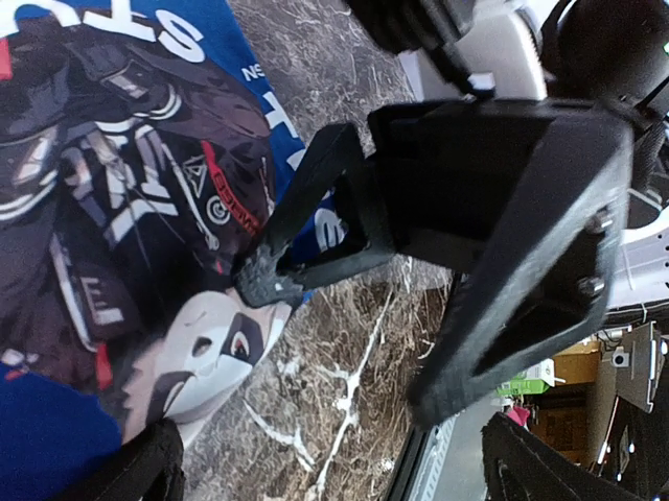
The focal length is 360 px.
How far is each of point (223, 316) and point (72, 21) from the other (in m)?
0.117

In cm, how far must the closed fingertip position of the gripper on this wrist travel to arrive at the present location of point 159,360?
5.7

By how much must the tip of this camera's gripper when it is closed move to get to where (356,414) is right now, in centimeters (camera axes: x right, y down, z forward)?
(2.0, 6.3, 14.6)

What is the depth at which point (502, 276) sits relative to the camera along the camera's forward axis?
6.5 centimetres

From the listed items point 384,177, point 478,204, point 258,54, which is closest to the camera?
point 478,204

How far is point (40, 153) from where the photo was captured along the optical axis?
2.94 inches

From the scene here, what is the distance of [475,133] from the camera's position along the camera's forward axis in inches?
4.20

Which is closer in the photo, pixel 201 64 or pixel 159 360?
pixel 159 360

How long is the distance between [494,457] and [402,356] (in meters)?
0.233

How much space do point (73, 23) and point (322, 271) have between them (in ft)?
0.411

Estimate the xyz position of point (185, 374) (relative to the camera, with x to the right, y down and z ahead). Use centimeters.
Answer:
(-4.5, 3.9, 10.5)

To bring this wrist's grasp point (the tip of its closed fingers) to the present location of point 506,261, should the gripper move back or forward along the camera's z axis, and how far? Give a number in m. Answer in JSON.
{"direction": "back", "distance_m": 0.027}

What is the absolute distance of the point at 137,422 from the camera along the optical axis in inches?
3.40

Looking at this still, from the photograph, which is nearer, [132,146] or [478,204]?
[132,146]

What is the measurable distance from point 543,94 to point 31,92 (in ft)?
0.538

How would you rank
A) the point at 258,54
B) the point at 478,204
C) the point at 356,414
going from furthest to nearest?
the point at 356,414
the point at 258,54
the point at 478,204

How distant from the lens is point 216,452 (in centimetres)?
14.0

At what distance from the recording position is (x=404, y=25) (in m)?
0.095

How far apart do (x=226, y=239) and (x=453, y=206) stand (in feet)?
0.283

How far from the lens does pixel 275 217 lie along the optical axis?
0.369 ft

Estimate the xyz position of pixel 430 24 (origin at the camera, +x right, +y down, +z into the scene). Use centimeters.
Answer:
(3.2, -6.9, 9.1)

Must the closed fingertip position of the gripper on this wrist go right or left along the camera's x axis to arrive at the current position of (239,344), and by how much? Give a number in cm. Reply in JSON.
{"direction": "left", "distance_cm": 3.4}

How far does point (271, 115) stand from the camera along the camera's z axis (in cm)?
16.8

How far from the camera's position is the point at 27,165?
7.1 centimetres

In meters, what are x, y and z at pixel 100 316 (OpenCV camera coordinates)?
(-0.061, 0.018, 0.083)

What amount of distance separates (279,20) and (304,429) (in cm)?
28.3

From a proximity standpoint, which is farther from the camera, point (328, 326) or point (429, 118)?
point (328, 326)
